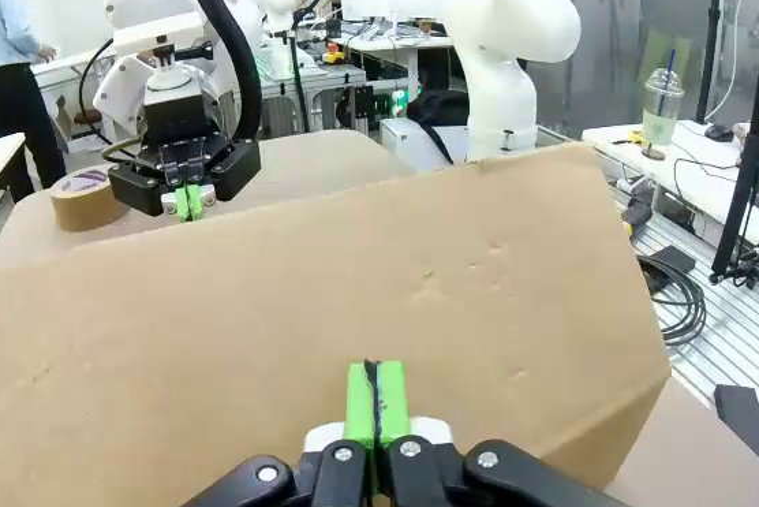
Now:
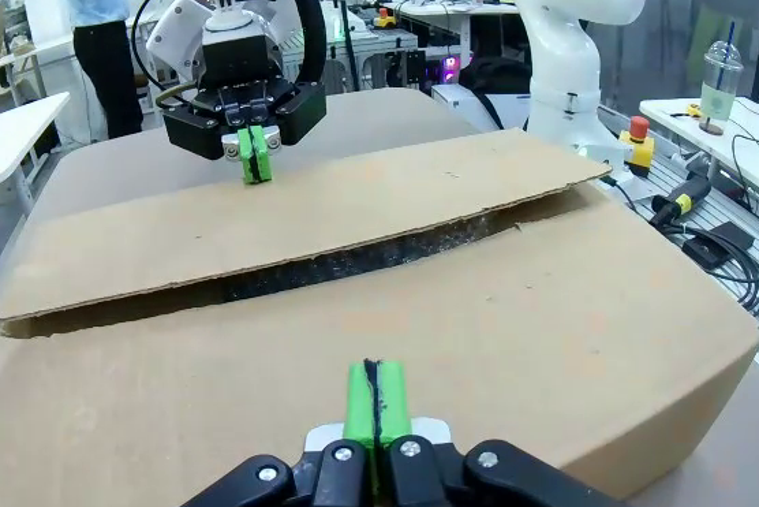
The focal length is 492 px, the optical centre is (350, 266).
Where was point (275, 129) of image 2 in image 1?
[210, 187]
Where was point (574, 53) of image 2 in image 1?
[510, 92]
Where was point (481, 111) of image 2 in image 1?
[428, 144]
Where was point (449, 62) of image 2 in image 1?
[398, 95]
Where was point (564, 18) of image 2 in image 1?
[501, 57]
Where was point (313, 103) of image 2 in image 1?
[247, 160]
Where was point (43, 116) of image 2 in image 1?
[0, 158]
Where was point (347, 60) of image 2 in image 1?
[296, 97]
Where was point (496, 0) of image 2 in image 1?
[443, 33]
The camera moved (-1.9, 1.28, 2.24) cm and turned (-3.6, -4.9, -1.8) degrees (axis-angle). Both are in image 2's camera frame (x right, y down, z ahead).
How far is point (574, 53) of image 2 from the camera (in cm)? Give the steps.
Same point in image 1: (510, 92)
Lens distortion: too large to triangulate
Depth by eye: about 60.7 cm
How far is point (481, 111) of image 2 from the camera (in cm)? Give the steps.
Same point in image 1: (428, 144)
Lens distortion: too large to triangulate
Depth by eye: about 185.2 cm
